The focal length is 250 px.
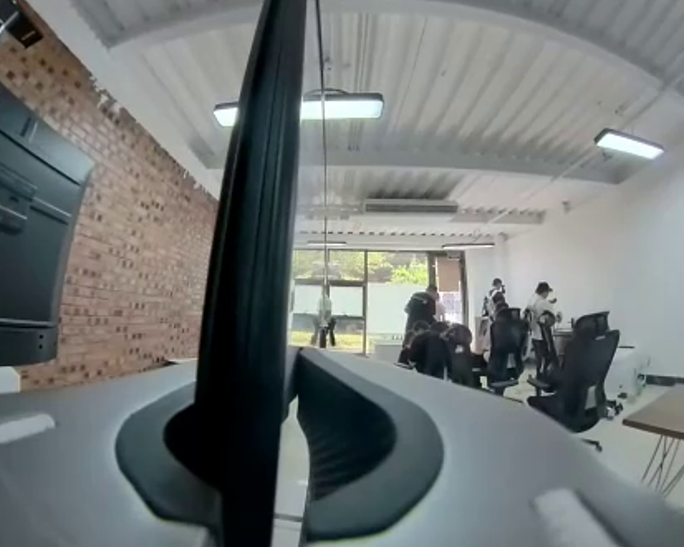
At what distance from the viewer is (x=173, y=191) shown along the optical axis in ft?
5.434

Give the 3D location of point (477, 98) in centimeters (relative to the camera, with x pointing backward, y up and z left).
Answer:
(-155.2, 125.4, -109.0)

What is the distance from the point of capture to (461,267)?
4592 mm

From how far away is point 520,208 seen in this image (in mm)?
3586

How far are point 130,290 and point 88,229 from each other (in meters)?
0.531

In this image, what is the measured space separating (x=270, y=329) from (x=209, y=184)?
2671 millimetres

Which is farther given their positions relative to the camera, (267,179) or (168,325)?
(168,325)

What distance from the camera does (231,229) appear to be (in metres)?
0.064

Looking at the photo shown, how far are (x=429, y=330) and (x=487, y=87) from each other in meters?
2.019

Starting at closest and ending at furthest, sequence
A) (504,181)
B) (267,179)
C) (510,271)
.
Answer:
(267,179) → (504,181) → (510,271)

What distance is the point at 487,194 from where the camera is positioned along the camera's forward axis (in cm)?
317.8

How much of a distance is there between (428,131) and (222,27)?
5.901 feet

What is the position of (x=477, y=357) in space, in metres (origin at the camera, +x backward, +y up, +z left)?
(-2.625, -0.918, -1.466)

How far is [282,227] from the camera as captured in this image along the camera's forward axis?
68 mm

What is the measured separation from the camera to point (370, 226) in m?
4.016

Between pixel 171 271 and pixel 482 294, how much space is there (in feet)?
15.996

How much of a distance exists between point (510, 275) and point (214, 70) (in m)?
5.343

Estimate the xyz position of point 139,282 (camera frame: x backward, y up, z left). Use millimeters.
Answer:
(-1407, -113, 1385)

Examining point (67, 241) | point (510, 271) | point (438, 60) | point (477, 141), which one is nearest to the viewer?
point (67, 241)

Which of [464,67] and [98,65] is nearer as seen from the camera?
[98,65]

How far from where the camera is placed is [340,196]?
327.2 centimetres

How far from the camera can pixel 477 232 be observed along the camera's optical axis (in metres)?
4.377

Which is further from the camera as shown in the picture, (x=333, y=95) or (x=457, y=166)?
(x=457, y=166)
